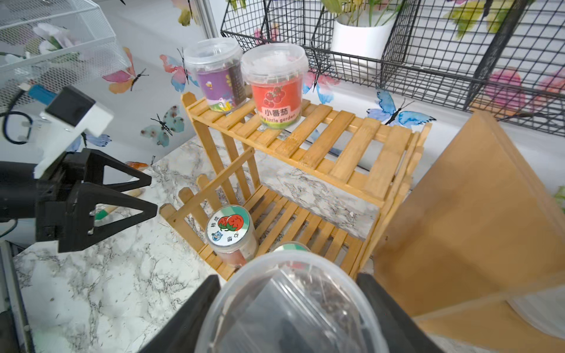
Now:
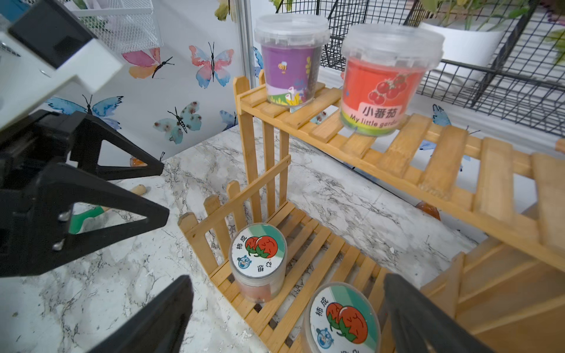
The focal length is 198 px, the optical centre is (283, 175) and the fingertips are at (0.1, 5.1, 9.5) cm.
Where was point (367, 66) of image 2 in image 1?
[253, 84]
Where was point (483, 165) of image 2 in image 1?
[351, 139]
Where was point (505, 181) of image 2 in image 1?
[358, 150]
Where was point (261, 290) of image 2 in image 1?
[235, 256]
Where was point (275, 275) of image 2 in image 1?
[242, 242]
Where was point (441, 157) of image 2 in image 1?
[323, 138]
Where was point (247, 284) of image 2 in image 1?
[220, 252]
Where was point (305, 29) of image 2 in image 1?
[217, 57]
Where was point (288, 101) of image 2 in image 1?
[222, 108]
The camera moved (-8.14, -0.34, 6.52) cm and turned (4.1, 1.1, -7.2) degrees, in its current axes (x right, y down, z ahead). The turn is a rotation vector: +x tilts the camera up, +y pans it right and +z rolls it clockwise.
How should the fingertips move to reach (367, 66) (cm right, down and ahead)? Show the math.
Same point in image 1: (253, 84)
Lens distortion: small
Without the rotation = (253, 84) rotated by (-4.1, -1.1, 7.2) degrees = (261, 97)
Disparity in x = 261 - 367 = -106 px
Pixels from centre = 261 - 283 = -22 px
Depth = (focal length · move right - pixels from centre · move ahead) / disparity = (198 · (-8.14) - (-22) · 6.52) / (-106) = (-1611.72 - (-143.44)) / (-106) = -1468.28 / (-106) = 13.9 cm
Right of the camera ≈ 5.9 cm
Down from the camera ≈ -7.2 cm
Offset = (right, down, depth) - fingertips = (5.9, -7.2, 13.9) - (0.1, 5.1, 9.5) = (5.8, -12.3, 4.4) cm
Between the fingers? no
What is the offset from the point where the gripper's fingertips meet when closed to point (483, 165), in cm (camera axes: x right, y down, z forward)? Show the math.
Same point in image 1: (351, 139)
Lens distortion: small
Without the rotation = (351, 139) rotated by (-4.1, -1.1, 7.2) degrees = (349, 162)
Disparity in x = 349 - 483 = -134 px
Pixels from centre = 349 - 283 = 66 px
Depth = (focal length · move right - pixels from centre · move ahead) / disparity = (198 · (-8.14) - 66 · 6.52) / (-134) = (-1611.72 - 430.32) / (-134) = -2042.04 / (-134) = 15.2 cm
Right of the camera = (x - centre x) · depth / focal length = (483 - 283) · 15.2 / 198 = 15.4 cm
Down from the camera = (y - centre y) · depth / focal length = (165 - 175) · 15.2 / 198 = -0.8 cm
Offset = (right, down, depth) - fingertips = (15.4, -0.8, 15.2) - (0.1, 5.1, 9.5) = (15.3, -5.9, 5.7) cm
Between the fingers? no
